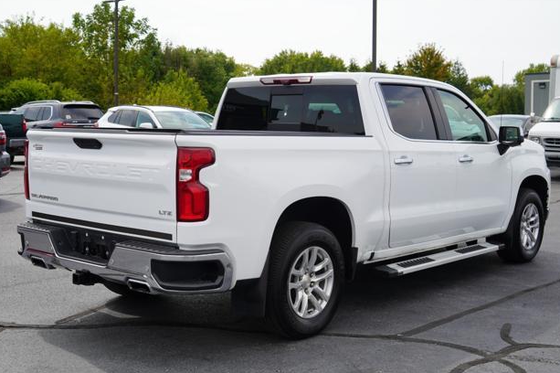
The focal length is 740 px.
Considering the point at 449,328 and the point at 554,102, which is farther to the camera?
the point at 554,102

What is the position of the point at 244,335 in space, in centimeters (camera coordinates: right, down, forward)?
(-26, 108, 536)

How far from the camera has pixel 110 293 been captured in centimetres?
659

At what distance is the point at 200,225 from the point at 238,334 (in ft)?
4.17

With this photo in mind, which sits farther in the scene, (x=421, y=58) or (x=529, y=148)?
(x=421, y=58)

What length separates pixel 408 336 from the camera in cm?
534

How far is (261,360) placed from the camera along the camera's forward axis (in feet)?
15.8

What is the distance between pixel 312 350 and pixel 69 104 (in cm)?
2073

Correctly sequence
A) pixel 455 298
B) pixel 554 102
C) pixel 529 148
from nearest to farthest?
pixel 455 298 → pixel 529 148 → pixel 554 102

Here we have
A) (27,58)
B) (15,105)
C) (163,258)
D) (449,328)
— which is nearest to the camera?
(163,258)

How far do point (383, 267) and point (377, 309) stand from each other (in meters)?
0.38

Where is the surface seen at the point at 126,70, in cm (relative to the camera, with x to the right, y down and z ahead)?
(-1153, -868, 5562)

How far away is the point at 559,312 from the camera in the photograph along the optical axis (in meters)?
6.06

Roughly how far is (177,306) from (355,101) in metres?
2.23

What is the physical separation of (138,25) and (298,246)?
63022 mm

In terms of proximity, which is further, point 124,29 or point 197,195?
point 124,29

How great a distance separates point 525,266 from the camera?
7.98 metres

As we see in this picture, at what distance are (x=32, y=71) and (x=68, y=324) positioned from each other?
52749 mm

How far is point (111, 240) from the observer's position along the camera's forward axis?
15.8 feet

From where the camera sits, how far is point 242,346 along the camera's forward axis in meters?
5.13

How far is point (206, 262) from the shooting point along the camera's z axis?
4.56 m

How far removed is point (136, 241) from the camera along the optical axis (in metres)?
4.69

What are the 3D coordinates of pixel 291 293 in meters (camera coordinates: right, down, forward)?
(0.08, 0.76, 5.25)
